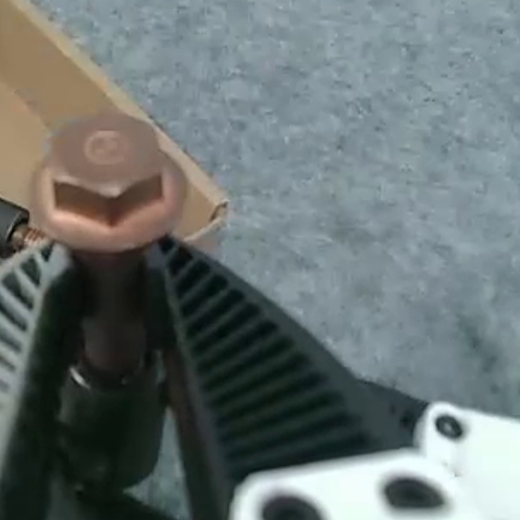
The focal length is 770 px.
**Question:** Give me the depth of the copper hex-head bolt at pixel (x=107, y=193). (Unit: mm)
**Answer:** 108mm

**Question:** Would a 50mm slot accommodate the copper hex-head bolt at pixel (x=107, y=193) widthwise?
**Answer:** Yes

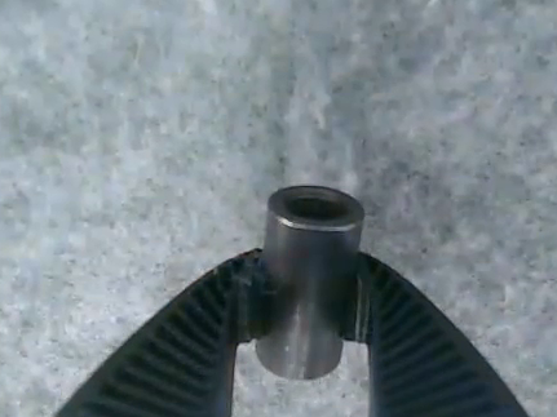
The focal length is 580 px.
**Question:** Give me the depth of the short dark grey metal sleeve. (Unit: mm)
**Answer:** 108mm

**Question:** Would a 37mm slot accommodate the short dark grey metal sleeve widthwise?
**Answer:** Yes

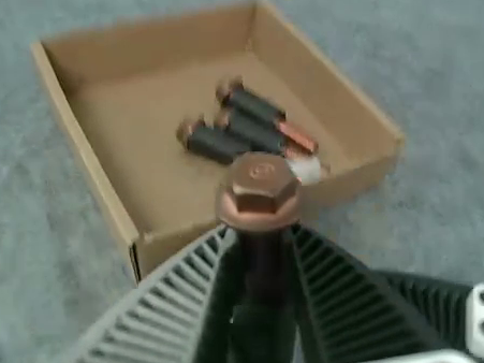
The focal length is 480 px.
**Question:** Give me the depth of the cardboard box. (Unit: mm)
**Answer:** 315mm

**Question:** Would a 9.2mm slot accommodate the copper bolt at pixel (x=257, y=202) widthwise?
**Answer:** No

